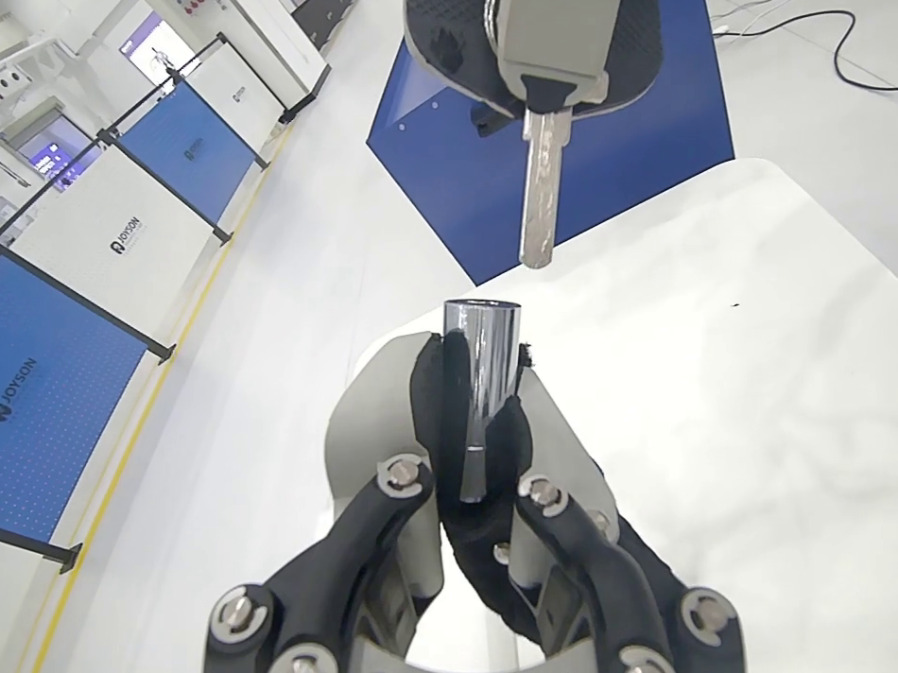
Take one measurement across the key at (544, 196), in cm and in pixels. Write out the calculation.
Actual size ≈ 3.2 cm
Opposite edges: (542, 267), (548, 114)
Apparent size = √((548 − 542)² + (267 − 114)²) = 153 px
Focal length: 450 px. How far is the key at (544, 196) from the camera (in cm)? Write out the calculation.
Depth = focal length × actual size / apparent size = 450 × 3.2 / 153 = 9.4 cm
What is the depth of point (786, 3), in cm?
166.5
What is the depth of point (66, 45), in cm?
425.7
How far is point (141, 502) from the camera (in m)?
2.19
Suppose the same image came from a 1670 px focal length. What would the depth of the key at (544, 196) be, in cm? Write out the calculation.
Depth = focal length × actual size / apparent size = 1670 × 3.2 / 153 = 34.9 cm
